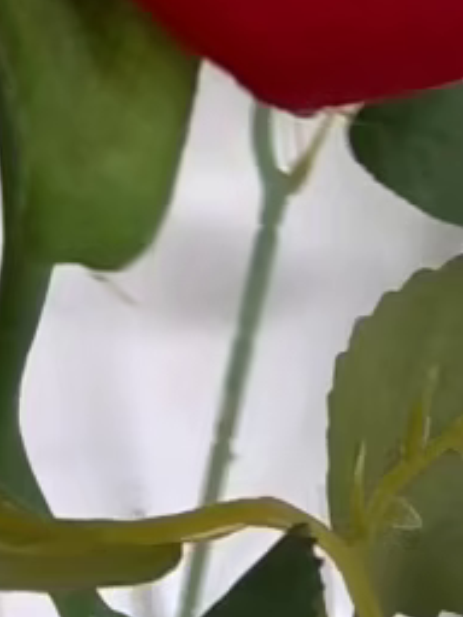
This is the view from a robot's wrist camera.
How far into the scene is pixel (377, 256), counting from the camera? [cm] Just the number.
31.2
I'm wondering how far pixel (297, 261) is from pixel (54, 297). [cm] Just the number.
7.8
What depth would a depth sensor at the camera report for pixel (107, 367)? [cm] Just the number.
29.2
What's the distance from my viewpoint to pixel (285, 333)? [cm] Just the number.
30.7
